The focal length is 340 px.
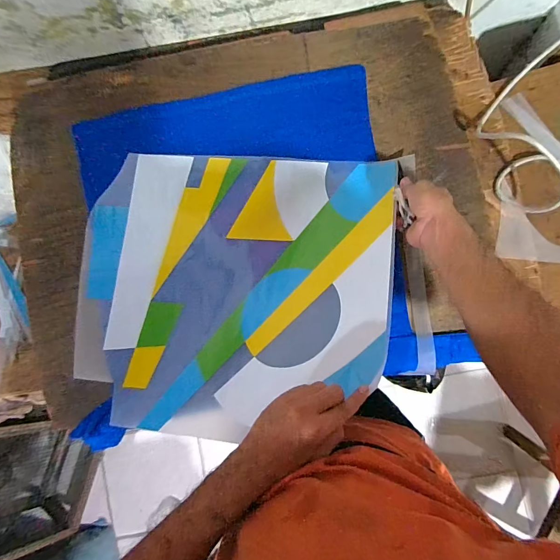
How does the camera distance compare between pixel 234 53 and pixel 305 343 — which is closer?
pixel 305 343

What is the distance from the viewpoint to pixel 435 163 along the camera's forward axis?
0.568 meters

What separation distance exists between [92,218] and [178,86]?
0.940ft

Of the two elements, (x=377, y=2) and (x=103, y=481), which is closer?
(x=377, y=2)

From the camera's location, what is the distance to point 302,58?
24.15 inches

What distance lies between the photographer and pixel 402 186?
521 millimetres

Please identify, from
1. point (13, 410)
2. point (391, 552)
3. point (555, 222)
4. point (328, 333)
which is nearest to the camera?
point (391, 552)

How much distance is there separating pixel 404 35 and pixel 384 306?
48.4cm

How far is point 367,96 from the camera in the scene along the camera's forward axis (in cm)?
59.5

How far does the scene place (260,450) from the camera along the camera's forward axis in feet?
1.184

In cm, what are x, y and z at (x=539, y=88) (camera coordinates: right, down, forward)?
(43.2, -31.6, 56.4)

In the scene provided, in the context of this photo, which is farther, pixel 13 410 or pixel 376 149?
pixel 13 410

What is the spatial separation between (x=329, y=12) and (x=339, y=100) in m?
0.203

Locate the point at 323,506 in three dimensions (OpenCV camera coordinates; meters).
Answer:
(0.041, 0.210, 0.307)

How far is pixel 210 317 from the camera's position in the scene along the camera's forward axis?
22.49 inches

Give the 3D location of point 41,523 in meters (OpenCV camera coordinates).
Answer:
(-0.911, 0.935, 1.317)

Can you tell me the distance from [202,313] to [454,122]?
0.529 meters

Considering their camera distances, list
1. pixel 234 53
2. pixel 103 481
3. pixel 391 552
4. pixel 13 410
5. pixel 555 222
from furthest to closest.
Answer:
pixel 103 481 → pixel 13 410 → pixel 234 53 → pixel 555 222 → pixel 391 552

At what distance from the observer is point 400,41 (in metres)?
0.596

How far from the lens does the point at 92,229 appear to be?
0.608 metres

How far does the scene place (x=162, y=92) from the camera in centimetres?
64.9

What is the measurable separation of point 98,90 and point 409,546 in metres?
0.787

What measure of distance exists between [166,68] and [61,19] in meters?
0.173
